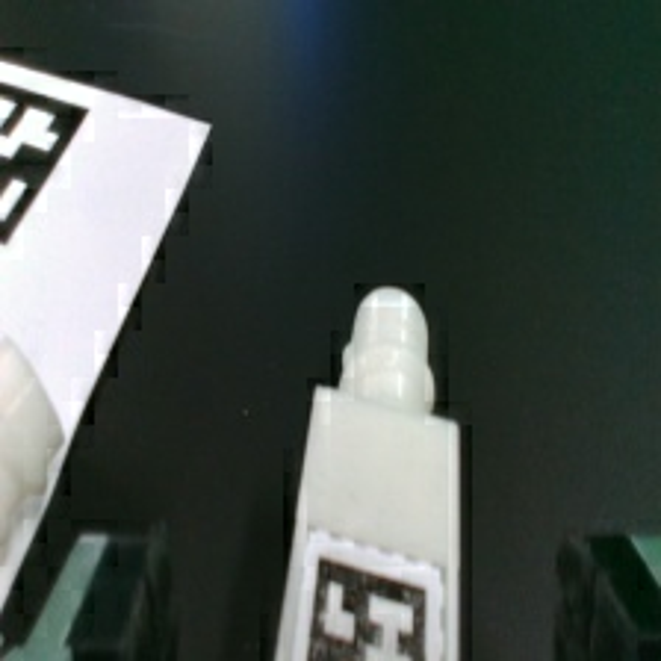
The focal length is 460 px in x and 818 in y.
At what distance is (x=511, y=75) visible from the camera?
8.11 inches

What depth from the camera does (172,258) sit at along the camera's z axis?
0.509 ft

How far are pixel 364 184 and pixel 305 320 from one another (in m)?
0.044

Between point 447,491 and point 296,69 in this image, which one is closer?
point 447,491

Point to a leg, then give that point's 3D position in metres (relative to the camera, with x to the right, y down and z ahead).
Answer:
(379,473), at (0.009, 0.016, 0.090)

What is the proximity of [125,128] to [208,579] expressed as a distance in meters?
0.117

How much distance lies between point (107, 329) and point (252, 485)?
56 millimetres

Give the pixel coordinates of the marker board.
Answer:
(75,208)

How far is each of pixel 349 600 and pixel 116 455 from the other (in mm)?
76

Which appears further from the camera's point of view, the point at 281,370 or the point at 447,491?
the point at 281,370

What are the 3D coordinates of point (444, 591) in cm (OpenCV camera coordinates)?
(1.9, 2.6, 8.1)

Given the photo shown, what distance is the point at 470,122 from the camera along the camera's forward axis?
0.191 m

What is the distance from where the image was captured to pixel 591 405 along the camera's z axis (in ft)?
0.444

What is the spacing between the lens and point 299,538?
85mm

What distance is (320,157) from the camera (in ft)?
0.588

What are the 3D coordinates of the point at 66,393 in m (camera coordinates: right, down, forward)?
(-0.076, 0.011, 0.131)

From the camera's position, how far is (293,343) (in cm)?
14.2

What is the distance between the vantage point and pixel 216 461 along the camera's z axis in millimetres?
125

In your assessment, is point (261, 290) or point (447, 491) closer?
point (447, 491)
